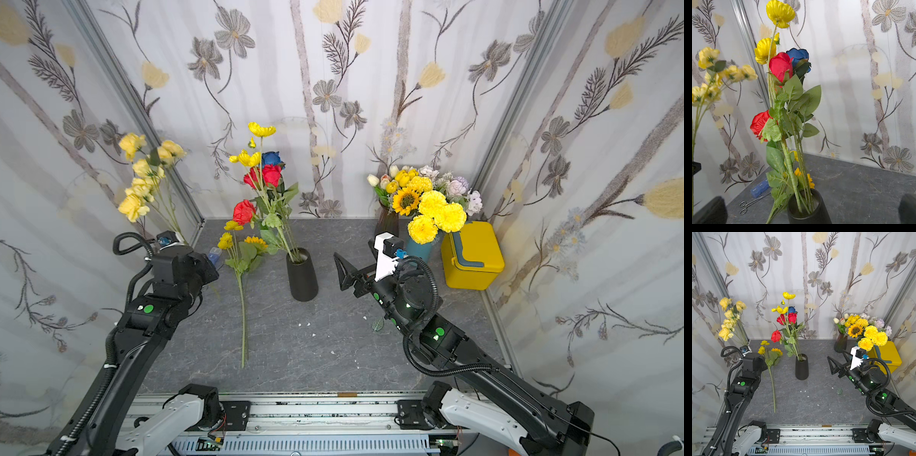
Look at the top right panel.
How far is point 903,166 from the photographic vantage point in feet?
2.074

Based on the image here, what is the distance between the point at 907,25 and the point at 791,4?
41.2cm

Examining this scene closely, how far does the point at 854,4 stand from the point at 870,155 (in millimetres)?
518

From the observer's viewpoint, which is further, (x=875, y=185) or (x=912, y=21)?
(x=875, y=185)

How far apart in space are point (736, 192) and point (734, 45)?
2.048 feet

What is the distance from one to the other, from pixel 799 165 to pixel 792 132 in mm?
67

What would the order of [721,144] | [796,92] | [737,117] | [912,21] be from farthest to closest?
[737,117] > [721,144] > [912,21] > [796,92]

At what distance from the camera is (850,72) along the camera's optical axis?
2.054 feet

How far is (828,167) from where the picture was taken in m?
0.780

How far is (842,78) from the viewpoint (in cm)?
65.3

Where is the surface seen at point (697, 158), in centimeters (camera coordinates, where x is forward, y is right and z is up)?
(69.2, -41.1, -16.8)

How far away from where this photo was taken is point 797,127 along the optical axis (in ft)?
1.211

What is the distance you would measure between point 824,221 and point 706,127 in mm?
590

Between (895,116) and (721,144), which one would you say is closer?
(895,116)

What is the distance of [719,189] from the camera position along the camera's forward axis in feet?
2.481

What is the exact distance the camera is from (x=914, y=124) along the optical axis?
562mm

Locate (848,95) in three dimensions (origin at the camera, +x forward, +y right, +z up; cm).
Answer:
(66.6, 17.2, 5.9)

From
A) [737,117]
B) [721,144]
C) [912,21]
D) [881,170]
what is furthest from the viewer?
[737,117]

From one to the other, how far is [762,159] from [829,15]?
0.698 meters

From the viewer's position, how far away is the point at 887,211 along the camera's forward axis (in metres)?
0.523

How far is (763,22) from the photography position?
767 mm

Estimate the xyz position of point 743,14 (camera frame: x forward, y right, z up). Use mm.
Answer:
(795, -273, 414)
